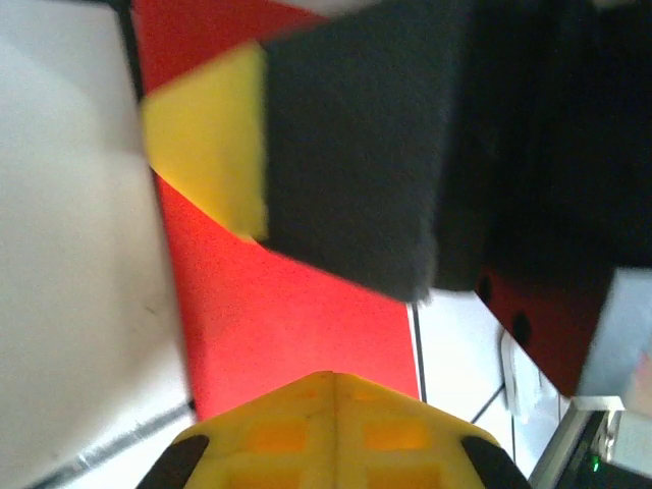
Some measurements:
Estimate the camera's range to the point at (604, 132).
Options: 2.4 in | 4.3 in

2.4 in

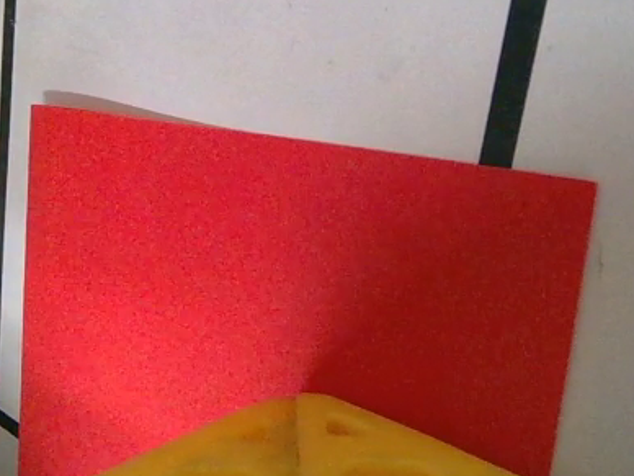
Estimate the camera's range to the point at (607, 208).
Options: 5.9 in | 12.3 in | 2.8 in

2.8 in

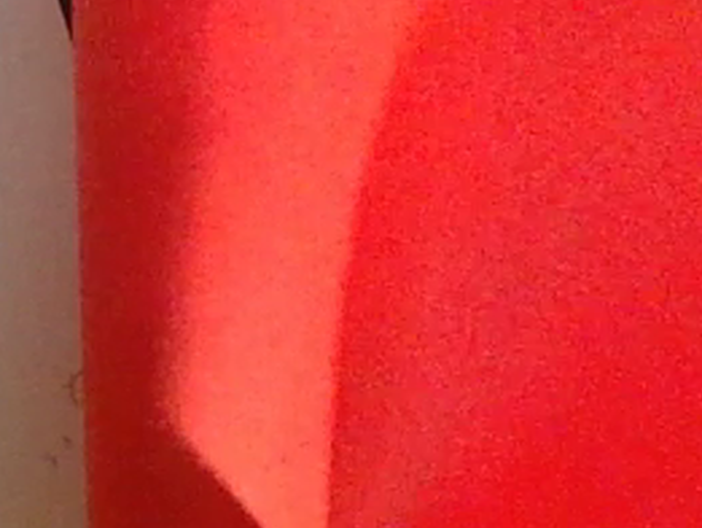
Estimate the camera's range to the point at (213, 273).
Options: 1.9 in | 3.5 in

3.5 in

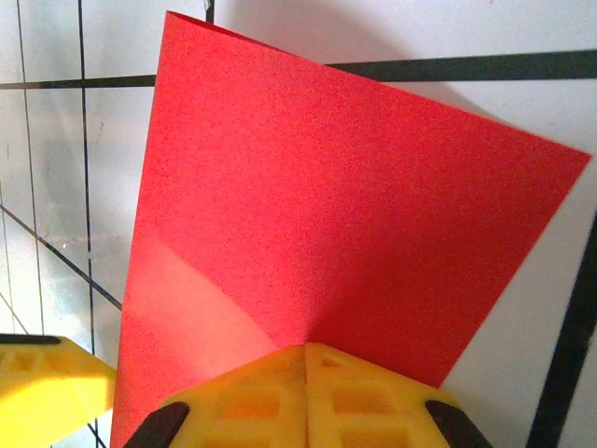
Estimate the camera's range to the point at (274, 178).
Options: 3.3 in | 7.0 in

3.3 in

